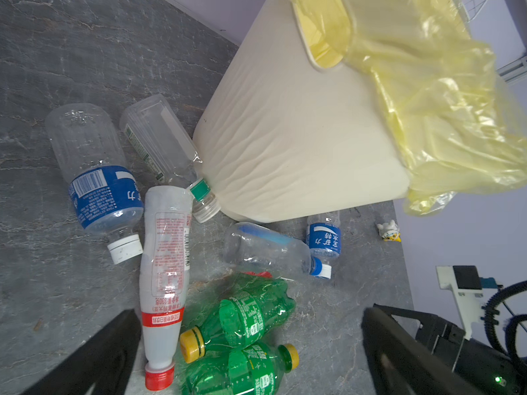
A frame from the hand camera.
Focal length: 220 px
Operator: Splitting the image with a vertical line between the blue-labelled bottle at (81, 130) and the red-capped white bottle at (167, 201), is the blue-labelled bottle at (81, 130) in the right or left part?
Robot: left
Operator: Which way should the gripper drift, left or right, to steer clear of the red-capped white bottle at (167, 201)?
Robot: right
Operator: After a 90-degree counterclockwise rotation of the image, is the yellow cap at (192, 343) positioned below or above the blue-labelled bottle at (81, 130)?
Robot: above
